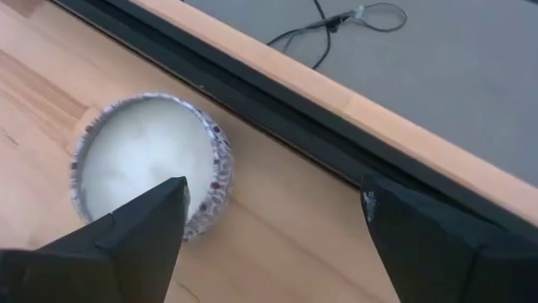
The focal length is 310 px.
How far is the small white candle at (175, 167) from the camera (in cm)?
12.3
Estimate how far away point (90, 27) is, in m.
0.18
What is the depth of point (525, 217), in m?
0.12
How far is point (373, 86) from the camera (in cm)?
101.6
